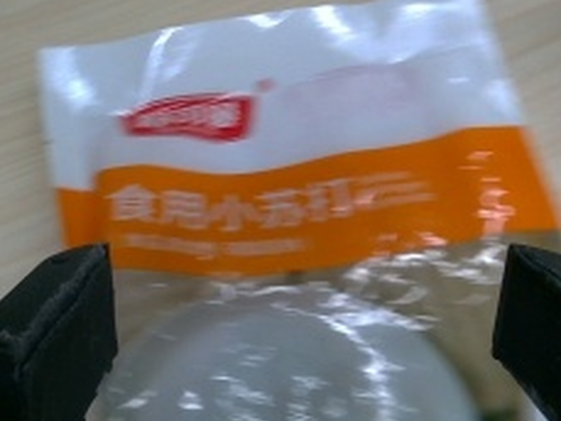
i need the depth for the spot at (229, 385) 5.1 in
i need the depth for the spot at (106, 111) 7.2 in
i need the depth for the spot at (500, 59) 8.9 in
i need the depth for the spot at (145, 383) 5.1 in
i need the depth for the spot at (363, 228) 6.3 in
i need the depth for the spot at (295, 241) 6.2 in
